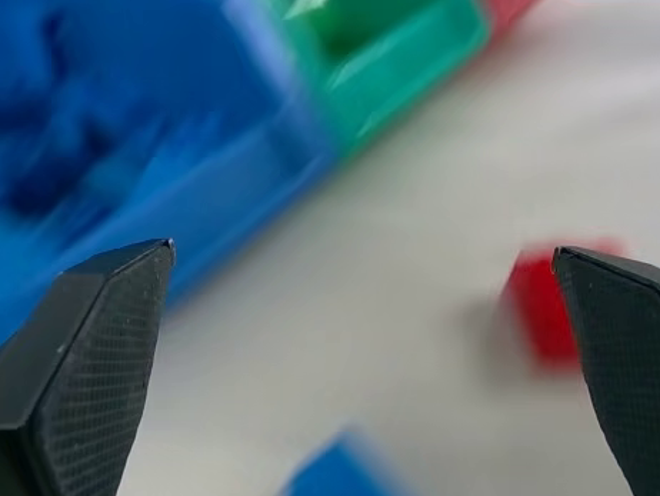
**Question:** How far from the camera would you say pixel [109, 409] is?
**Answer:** 7.2 cm

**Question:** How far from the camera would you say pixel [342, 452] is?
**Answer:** 14.0 cm

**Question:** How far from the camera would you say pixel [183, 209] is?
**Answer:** 15.5 cm

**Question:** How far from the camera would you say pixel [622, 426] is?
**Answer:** 8.0 cm

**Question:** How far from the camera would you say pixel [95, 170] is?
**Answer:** 21.1 cm

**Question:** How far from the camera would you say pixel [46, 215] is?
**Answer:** 19.3 cm

